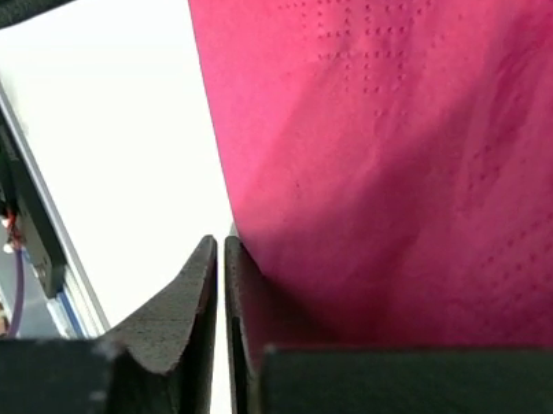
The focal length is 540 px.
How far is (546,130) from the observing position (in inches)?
2.87

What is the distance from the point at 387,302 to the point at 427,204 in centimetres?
2.5

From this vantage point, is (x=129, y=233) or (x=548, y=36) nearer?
(x=548, y=36)

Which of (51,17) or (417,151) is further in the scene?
(51,17)

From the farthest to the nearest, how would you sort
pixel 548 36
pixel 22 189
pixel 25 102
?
pixel 22 189 → pixel 25 102 → pixel 548 36

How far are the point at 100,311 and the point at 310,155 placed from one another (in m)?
0.237

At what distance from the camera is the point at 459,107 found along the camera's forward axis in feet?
0.269

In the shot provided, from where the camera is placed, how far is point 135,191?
204 mm

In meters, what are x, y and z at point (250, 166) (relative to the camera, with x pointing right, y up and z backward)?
(-0.006, 0.010, -0.126)

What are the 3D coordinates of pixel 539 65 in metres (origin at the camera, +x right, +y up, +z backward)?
(0.034, 0.018, -0.071)

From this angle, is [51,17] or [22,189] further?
[22,189]

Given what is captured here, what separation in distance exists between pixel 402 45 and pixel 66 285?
335mm

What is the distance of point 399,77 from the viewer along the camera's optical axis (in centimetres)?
8.8

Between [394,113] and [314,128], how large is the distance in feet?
0.065

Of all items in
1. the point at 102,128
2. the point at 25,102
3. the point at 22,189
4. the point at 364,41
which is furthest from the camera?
the point at 22,189

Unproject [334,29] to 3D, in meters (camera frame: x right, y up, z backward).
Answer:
(0.010, 0.031, -0.094)

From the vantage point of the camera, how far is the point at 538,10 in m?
0.068

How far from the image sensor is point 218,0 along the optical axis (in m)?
0.113

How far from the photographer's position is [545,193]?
0.250ft

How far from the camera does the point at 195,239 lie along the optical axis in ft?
0.566

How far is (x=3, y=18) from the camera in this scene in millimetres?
75

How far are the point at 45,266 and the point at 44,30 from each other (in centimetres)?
17.3

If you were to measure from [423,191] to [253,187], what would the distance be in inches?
1.80
